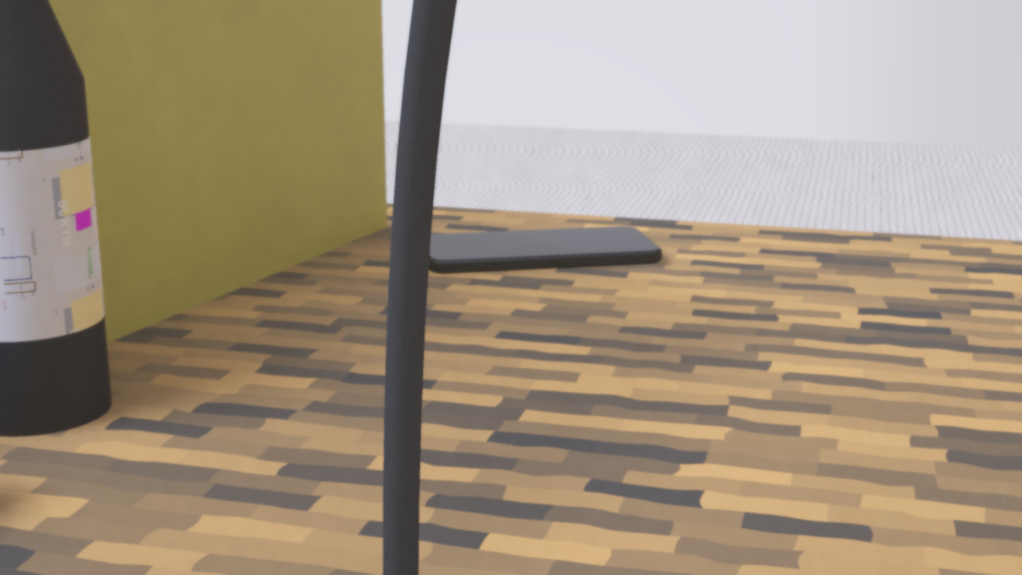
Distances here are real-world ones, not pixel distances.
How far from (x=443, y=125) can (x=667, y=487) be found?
16.090 ft

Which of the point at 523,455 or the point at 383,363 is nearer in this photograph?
the point at 523,455

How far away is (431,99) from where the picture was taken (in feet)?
0.867

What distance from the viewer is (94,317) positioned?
1.794ft

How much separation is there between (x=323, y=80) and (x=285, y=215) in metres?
0.086

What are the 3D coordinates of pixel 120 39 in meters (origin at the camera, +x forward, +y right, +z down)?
(0.635, -0.185, -0.117)

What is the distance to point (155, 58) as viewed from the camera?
659 millimetres

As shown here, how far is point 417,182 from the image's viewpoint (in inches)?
10.72

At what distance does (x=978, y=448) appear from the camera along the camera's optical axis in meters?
0.527

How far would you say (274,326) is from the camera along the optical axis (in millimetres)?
678

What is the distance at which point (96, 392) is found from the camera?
0.553 meters

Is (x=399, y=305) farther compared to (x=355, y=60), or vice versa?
(x=355, y=60)

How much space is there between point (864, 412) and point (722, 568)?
160mm

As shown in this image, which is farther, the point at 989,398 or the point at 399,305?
the point at 989,398

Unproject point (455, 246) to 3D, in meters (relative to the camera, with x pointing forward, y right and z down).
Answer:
(0.804, -0.034, -0.025)

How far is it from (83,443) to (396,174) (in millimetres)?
306

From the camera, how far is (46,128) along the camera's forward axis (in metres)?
0.511
